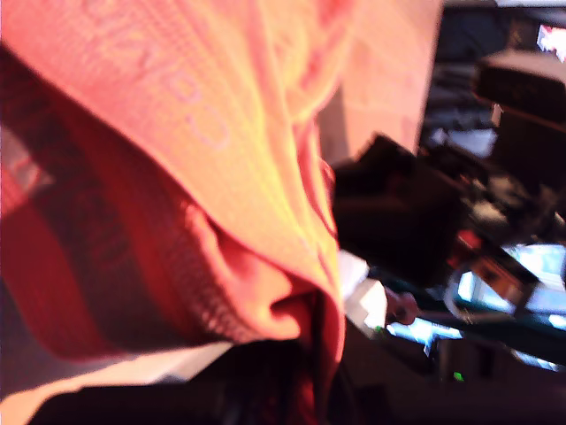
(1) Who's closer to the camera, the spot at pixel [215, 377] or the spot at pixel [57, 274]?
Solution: The spot at pixel [215, 377].
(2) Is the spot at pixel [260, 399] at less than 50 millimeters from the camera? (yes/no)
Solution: No.
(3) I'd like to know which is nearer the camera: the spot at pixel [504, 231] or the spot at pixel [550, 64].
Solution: The spot at pixel [550, 64].
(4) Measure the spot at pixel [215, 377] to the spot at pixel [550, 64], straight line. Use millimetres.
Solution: About 224 millimeters.
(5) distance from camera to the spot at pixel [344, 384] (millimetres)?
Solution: About 81 millimeters.
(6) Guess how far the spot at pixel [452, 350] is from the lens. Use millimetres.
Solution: About 467 millimeters.
